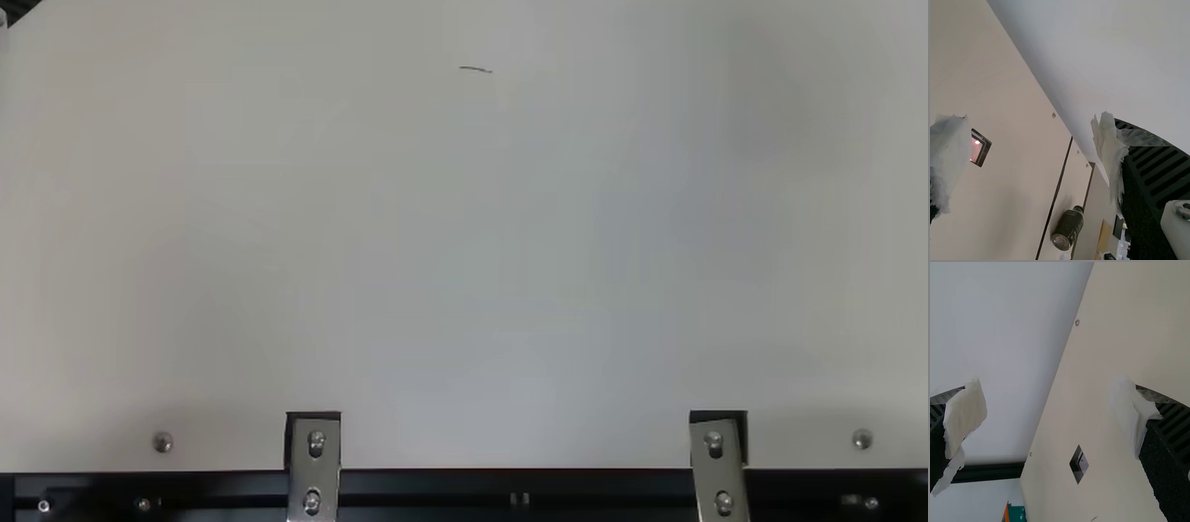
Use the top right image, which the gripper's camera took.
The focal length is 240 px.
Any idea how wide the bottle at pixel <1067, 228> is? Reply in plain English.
About 7.9 cm.
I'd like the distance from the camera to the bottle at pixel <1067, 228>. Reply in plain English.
Its depth is about 74.8 cm.
